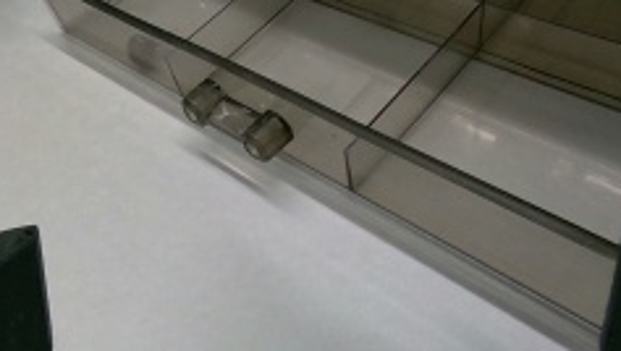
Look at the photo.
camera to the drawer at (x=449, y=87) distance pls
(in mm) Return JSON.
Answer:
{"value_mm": 178}
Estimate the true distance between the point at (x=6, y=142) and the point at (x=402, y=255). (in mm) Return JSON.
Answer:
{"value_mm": 140}
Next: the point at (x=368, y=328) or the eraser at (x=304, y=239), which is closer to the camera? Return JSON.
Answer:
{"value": null}
